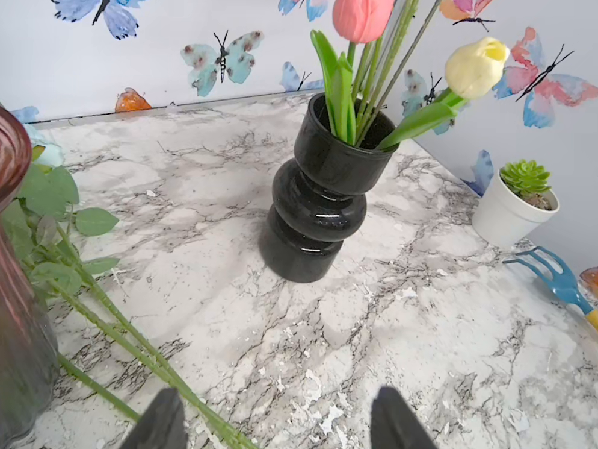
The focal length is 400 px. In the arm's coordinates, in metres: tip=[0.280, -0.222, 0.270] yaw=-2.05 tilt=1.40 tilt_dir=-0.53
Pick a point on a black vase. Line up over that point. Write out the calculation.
Black vase: pixel (323, 182)
Spot straight below the gripper: below the image
Error right in the image ≈ 0.086 m
Error up in the image ≈ 0.252 m
Image right, in the arm's axes = (cos(yaw), sin(yaw)) = (cos(-2.05), sin(-2.05)) = (-0.461, -0.887)
Image up, in the arm's axes = (-sin(yaw), cos(yaw)) = (0.887, -0.461)
Move = error right × image right + error up × image up = 0.086 × (-0.461, -0.887) + 0.252 × (0.887, -0.461) = (0.184, -0.192) m
Target = tip + move = (0.280, -0.222) + (0.184, -0.192) = (0.464, -0.414) m
Length of the move = √(0.184² + (-0.192)²) = 0.266 m
Lined up before the move (within 0.02 m)? 0.266 ≥ 0.02, so no
